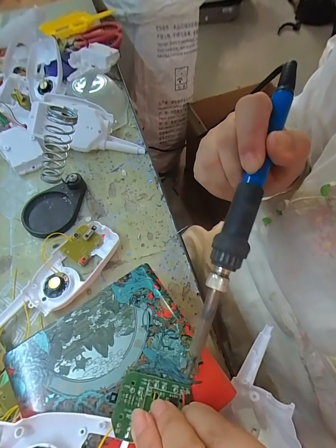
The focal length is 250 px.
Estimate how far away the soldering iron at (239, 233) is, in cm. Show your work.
Opposite edges: (292, 59), (187, 372)
Real size parallel to the image plane ≈ 20.6 cm
Apparent size = √((292 − 187)² + (372 − 59)²) = 330 px
Depth = focal length × real size / apparent size = 250 × 20.6 / 330 = 15.6 cm
